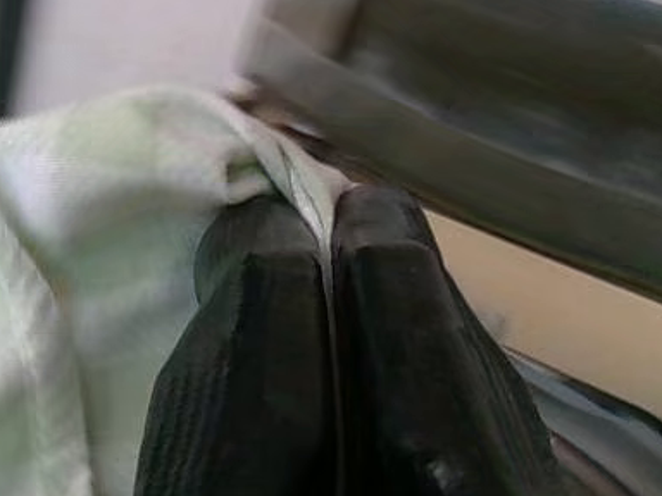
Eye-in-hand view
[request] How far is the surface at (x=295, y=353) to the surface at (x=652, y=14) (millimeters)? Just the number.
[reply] 398
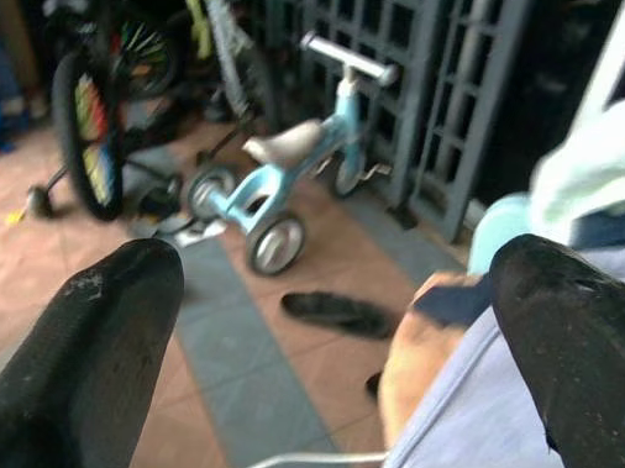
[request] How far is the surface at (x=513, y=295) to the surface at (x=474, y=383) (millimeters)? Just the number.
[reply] 150
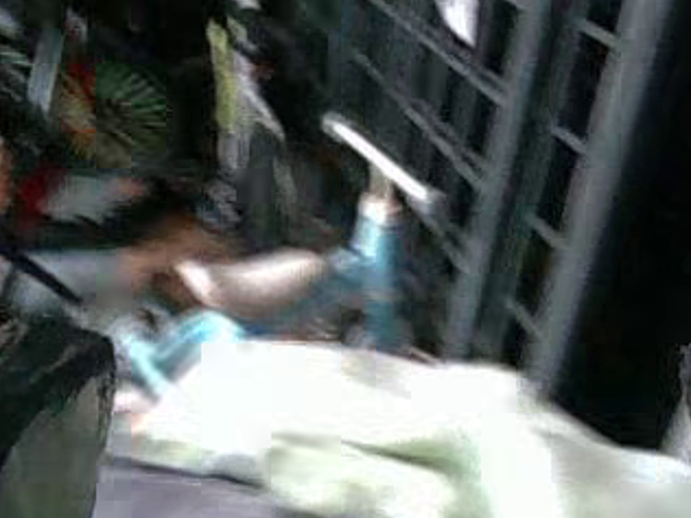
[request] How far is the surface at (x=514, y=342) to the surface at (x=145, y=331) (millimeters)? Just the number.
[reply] 529
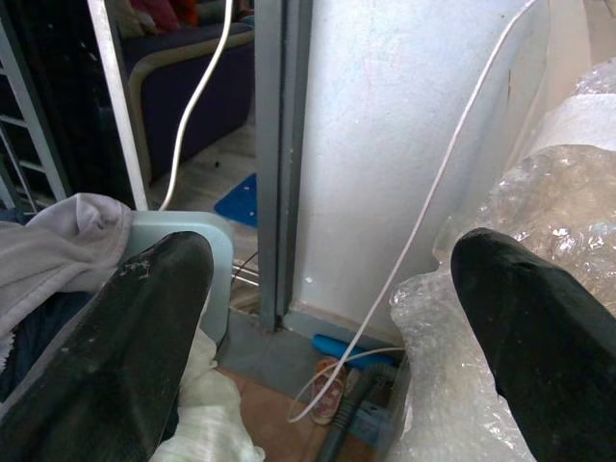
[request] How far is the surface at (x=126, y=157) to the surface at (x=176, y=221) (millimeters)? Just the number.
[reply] 765
